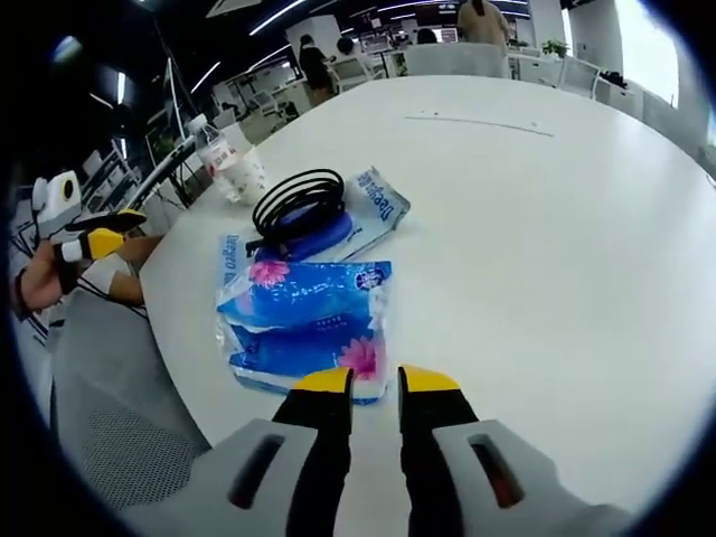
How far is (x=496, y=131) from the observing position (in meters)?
0.305

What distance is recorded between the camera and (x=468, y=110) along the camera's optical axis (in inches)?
15.18

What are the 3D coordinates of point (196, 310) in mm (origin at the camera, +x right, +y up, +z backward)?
(-207, -58, -226)

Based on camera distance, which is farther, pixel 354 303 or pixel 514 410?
pixel 354 303

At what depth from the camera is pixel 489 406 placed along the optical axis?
10.9 centimetres

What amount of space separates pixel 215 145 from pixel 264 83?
5107mm

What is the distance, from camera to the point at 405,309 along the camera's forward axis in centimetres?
16.7

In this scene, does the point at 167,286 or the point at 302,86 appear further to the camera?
the point at 302,86

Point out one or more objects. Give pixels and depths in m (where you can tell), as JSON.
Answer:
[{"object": "cable", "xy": [297, 198]}, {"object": "tissue pack", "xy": [307, 314], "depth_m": 0.164}]

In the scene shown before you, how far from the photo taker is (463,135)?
0.311m

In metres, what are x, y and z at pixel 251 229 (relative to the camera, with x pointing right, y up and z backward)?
(-0.146, 0.041, -0.269)

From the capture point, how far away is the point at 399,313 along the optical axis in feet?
0.543

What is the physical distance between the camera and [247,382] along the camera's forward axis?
0.157m

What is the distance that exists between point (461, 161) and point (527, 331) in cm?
22.3

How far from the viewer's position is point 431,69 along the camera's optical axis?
85.9 cm

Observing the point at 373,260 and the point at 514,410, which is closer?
the point at 514,410

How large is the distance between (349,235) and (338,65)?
9.936ft

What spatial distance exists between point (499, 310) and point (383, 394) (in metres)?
0.097
